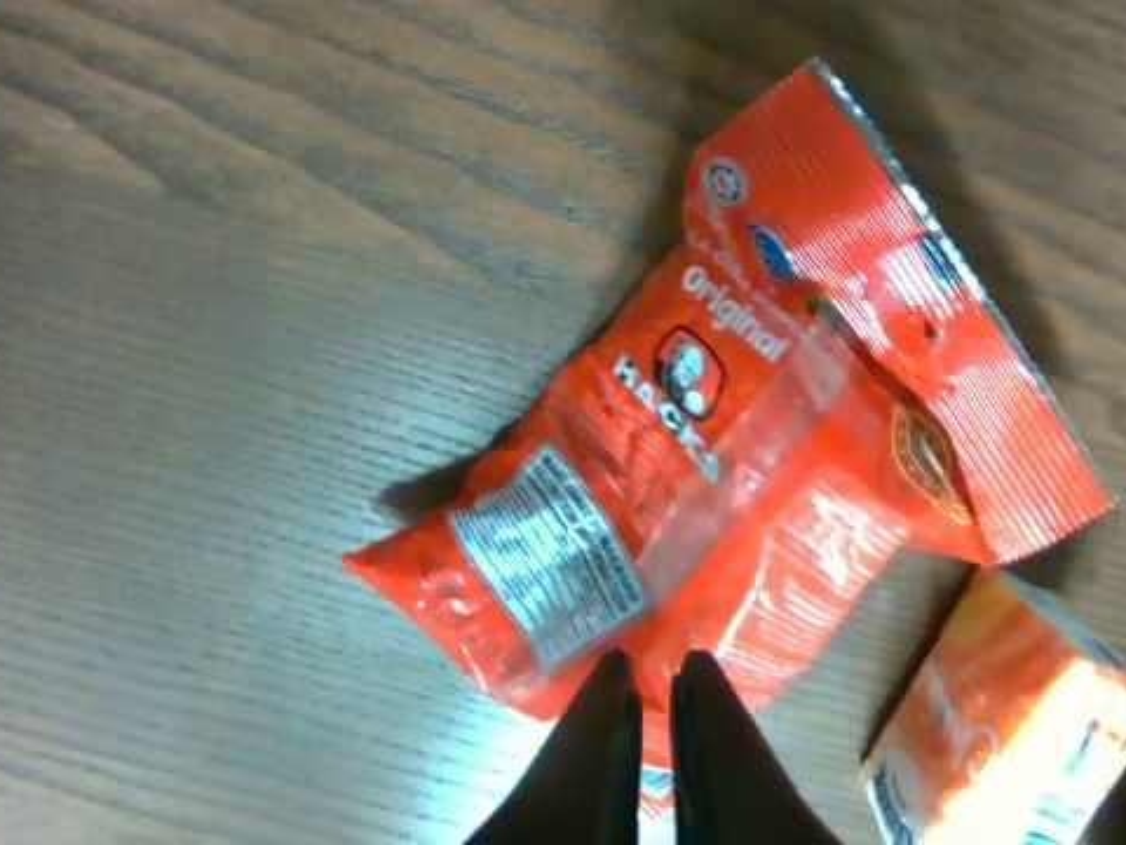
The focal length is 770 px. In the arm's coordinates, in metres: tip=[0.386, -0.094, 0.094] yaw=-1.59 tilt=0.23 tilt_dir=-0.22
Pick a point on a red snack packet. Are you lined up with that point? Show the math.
Red snack packet: pixel (761, 472)
Where the gripper would land: (628, 490)
Offset right in the picture ≈ 0.028 m
Offset up in the picture ≈ 0.007 m
Picture right, in the arm's axes = (cos(yaw), sin(yaw)) = (cos(-1.59), sin(-1.59)) = (-0.019, -1.000)
Picture up, in the arm's axes = (-sin(yaw), cos(yaw)) = (1.000, -0.019)
Move = offset right × picture right + offset up × picture up = 0.028 × (-0.019, -1.000) + 0.007 × (1.000, -0.019) = (0.006, -0.028) m
Goal = tip + move = (0.386, -0.094) + (0.006, -0.028) = (0.392, -0.122) m
Distance to move = √(0.006² + (-0.028)²) = 0.029 m
Lined up (within 0.02 m)? 0.029 ≥ 0.02, so no
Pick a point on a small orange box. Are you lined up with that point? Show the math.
Small orange box: pixel (1019, 714)
Where the gripper would land: (628, 490)
Offset right in the picture ≈ 0.086 m
Offset up in the picture ≈ -0.046 m
Picture right, in the arm's axes = (cos(yaw), sin(yaw)) = (cos(-1.59), sin(-1.59)) = (-0.019, -1.000)
Picture up, in the arm's axes = (-sin(yaw), cos(yaw)) = (1.000, -0.019)
Move = offset right × picture right + offset up × picture up = 0.086 × (-0.019, -1.000) + (-0.046) × (1.000, -0.019) = (-0.048, -0.085) m
Goal = tip + move = (0.386, -0.094) + (-0.048, -0.085) = (0.338, -0.179) m
Distance to move = √((-0.048)² + (-0.085)²) = 0.098 m
Lined up (within 0.02 m)? 0.098 ≥ 0.02, so no
